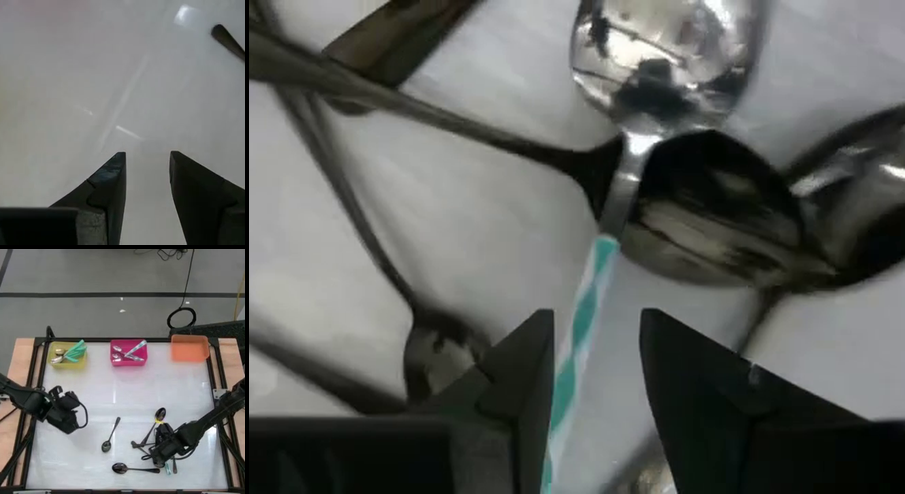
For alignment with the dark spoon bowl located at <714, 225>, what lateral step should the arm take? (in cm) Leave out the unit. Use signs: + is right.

+2.7

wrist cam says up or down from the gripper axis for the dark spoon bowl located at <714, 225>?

up

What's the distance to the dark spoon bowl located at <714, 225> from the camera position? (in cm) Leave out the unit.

10.3

